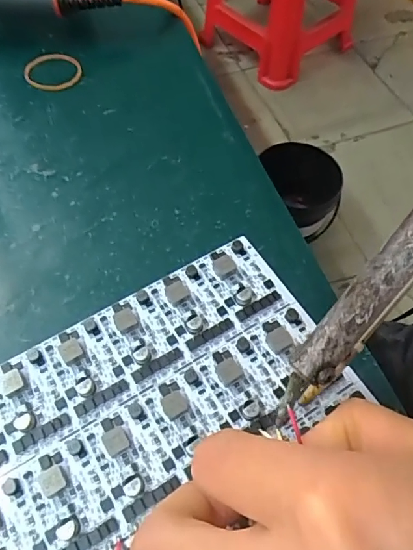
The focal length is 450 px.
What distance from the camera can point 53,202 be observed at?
0.225m

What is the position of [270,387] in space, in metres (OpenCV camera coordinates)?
(0.025, 0.044, 0.176)

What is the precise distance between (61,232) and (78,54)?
0.136 meters

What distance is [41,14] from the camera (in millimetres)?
282

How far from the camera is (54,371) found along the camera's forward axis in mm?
180

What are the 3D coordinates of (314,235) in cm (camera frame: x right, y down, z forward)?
(25.5, -9.4, 106.1)

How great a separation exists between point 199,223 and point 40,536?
0.464ft

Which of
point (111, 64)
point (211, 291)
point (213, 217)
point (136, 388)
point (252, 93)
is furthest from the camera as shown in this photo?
point (252, 93)

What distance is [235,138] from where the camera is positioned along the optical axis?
0.246m

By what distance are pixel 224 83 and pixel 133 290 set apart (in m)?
1.429

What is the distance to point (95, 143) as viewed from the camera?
0.803 ft

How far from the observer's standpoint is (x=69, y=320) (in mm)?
192

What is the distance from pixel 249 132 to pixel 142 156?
3.964 ft

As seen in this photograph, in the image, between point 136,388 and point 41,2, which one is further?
point 41,2

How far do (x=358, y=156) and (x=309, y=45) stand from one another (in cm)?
46.4

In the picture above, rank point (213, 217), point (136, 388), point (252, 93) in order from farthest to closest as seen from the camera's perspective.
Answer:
point (252, 93) > point (213, 217) > point (136, 388)

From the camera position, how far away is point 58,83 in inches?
10.63

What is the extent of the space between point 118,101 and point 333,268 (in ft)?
2.848

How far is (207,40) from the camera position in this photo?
5.679ft

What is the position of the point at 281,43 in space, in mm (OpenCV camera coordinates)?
(242, -746, 1434)

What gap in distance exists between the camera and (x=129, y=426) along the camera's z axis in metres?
0.169

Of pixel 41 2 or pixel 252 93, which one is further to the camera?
pixel 252 93

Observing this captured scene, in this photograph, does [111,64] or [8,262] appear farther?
[111,64]
